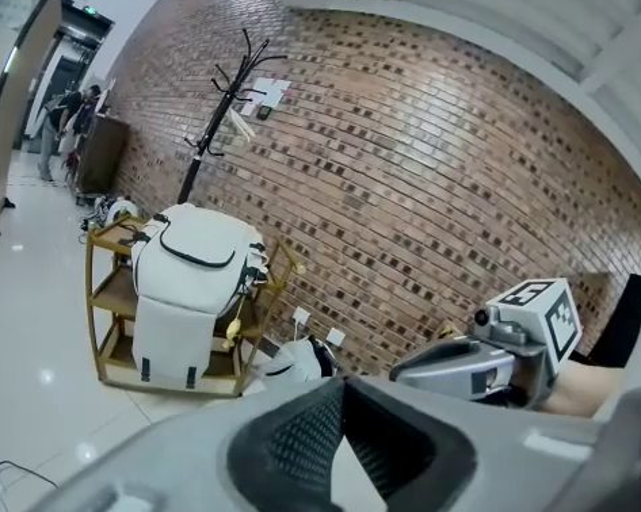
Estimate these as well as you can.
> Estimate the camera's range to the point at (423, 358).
16.7 centimetres from the camera.
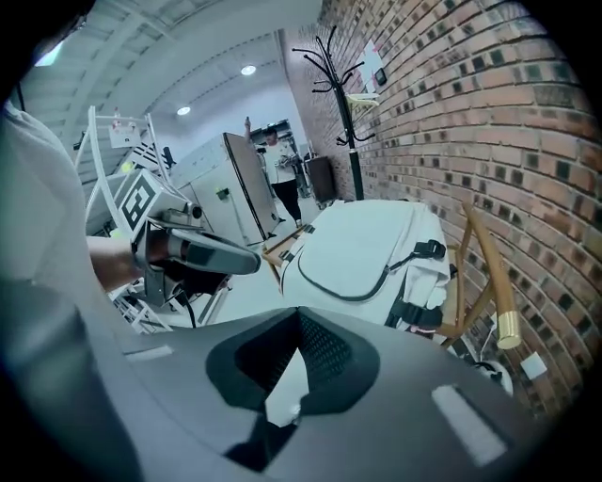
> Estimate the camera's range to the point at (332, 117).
160.2 centimetres from the camera.
